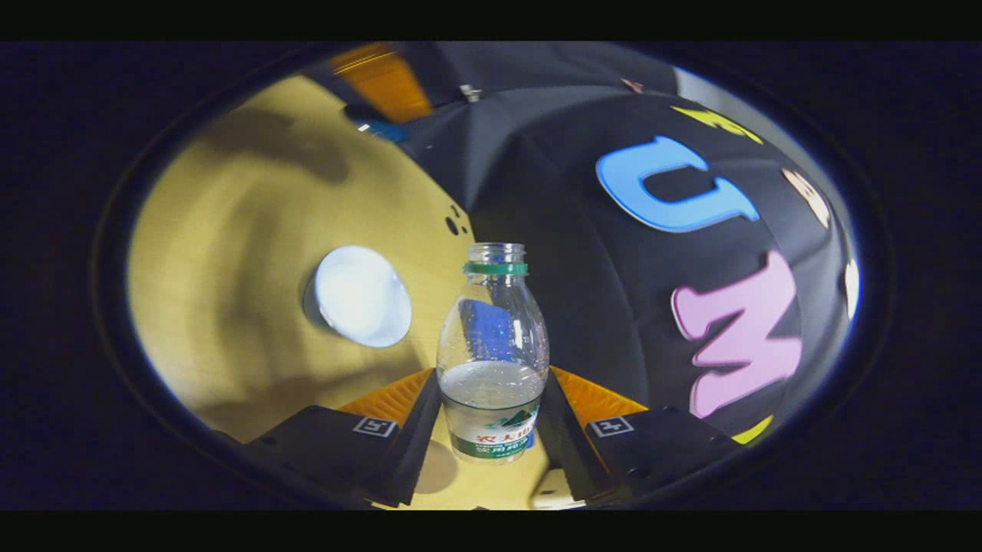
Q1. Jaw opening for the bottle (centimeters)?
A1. about 5.6 centimeters

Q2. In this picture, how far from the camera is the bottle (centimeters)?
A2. about 11.4 centimeters

